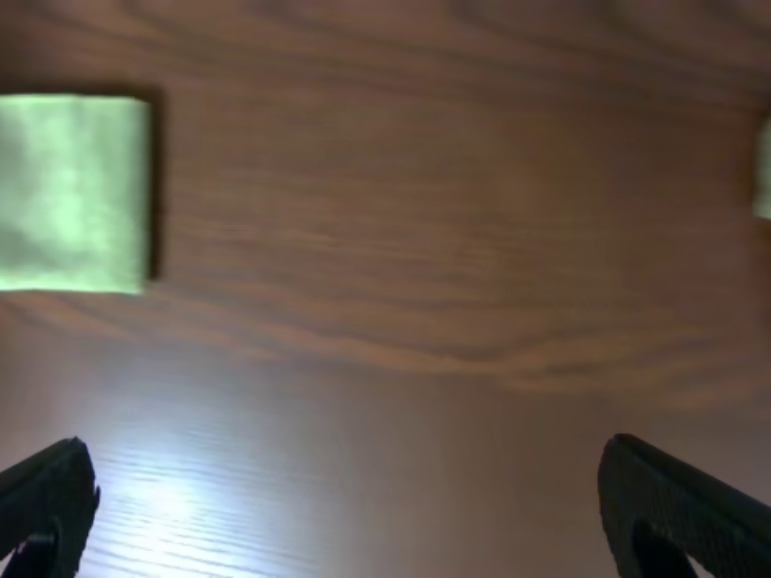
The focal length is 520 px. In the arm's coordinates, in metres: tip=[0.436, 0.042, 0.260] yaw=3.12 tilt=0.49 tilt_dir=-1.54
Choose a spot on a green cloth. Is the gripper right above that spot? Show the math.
Green cloth: pixel (28, 170)
Spot straight below the gripper: (348, 359)
Offset right in the image: about -0.229 m
Offset up in the image: about 0.131 m
Image right, in the arm's axes = (cos(yaw), sin(yaw)) = (cos(3.12), sin(3.12)) = (-1.000, 0.022)
Image up, in the arm's axes = (-sin(yaw), cos(yaw)) = (-0.022, -1.000)
Move = offset right * image right + offset up * image up = -0.229 * (-1.000, 0.022) + 0.131 * (-0.022, -1.000) = (0.226, -0.136) m
New position = tip + move = (0.436, 0.042) + (0.226, -0.136) = (0.662, -0.094) m
Distance to move = sqrt(0.226^2 + (-0.136)^2) = 0.264 m
Lined up (within 0.02 m)? 0.264 >= 0.02, so no
